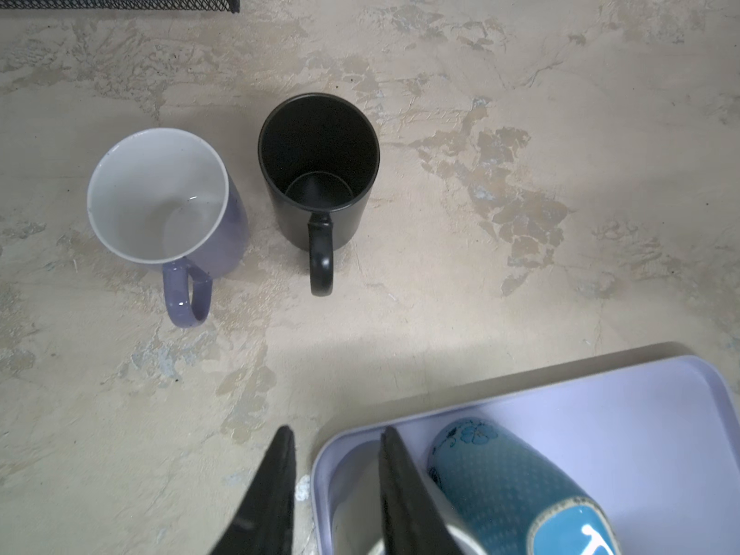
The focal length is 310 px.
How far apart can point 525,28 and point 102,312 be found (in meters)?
0.526

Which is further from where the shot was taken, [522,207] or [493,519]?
[522,207]

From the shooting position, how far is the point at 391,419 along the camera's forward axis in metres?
0.268

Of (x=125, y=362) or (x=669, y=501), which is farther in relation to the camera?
(x=669, y=501)

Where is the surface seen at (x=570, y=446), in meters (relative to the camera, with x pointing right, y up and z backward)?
(0.172, -0.136, -0.287)

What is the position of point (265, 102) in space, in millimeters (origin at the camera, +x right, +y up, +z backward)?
(-107, 167, -305)

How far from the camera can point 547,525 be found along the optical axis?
168mm

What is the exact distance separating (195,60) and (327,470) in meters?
0.384

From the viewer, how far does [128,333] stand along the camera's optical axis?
0.809 feet

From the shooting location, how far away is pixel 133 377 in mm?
241

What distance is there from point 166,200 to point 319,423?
22.0 centimetres

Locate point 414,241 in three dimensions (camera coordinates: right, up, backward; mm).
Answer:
(41, 33, -302)

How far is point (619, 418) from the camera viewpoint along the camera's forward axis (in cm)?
29.8

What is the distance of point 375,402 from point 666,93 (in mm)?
476

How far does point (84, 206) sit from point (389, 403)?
315 millimetres

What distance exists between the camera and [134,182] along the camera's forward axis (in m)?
0.212

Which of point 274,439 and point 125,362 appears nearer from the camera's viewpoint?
point 274,439

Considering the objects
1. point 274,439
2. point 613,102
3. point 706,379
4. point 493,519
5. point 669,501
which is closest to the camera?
point 274,439

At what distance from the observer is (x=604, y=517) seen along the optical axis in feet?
0.571

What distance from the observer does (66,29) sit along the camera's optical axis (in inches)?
11.31

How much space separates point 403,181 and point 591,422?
0.266 m

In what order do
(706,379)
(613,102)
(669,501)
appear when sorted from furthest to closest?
(613,102), (706,379), (669,501)

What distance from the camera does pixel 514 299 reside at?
0.307m
